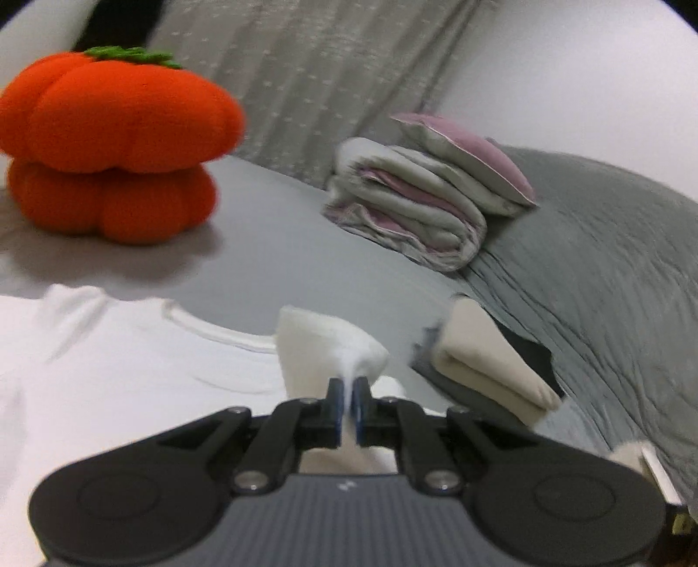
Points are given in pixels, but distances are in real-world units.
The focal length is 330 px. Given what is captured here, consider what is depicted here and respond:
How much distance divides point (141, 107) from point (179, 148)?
0.070 m

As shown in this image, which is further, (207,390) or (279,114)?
(279,114)

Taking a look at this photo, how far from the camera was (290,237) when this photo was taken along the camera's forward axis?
63.3 cm

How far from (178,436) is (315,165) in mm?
2356

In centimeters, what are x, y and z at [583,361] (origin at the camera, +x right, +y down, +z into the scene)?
(54.7, 11.8, 60.8)

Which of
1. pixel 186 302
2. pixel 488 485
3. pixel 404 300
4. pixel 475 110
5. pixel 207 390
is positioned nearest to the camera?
pixel 488 485

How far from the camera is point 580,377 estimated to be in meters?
0.582

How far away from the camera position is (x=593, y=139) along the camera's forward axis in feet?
2.872

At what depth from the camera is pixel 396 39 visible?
1.722 metres

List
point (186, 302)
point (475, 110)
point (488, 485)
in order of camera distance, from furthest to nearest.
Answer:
point (475, 110)
point (186, 302)
point (488, 485)

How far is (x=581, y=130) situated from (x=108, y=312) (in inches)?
61.32

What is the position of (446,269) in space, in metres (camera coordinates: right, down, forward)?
(0.310, -0.124, 0.973)

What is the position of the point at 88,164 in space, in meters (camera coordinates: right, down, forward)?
(-0.262, -0.149, 0.233)

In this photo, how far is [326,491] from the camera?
57 mm

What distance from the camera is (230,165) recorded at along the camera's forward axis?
100.9cm

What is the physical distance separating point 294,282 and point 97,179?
0.310 meters

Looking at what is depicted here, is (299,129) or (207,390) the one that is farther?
(299,129)

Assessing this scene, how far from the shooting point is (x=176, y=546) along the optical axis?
37 millimetres

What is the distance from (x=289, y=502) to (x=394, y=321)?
478 millimetres

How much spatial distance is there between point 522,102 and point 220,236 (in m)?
1.701

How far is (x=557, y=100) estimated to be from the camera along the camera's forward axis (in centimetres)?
107.5

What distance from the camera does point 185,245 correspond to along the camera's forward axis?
0.414 meters

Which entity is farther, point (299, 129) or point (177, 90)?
point (299, 129)
